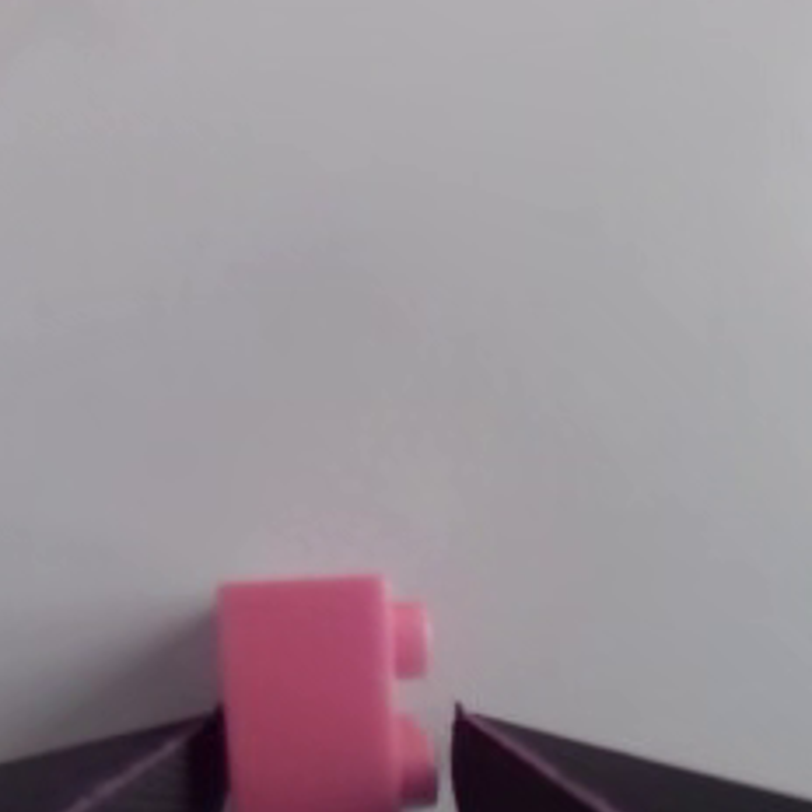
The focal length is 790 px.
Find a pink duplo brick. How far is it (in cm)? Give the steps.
Pixel: (320, 638)
Edge pixels: (225, 720), (393, 711)
Apparent span = √((393 - 225)² + (720 - 711)²) = 168 px
Physical span ≈ 1.9 cm
Depth = focal length · physical span / apparent span = 790 · 1.9 / 168 = 8.9 cm
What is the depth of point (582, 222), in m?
0.12
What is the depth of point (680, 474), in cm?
11.9
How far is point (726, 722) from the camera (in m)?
0.12
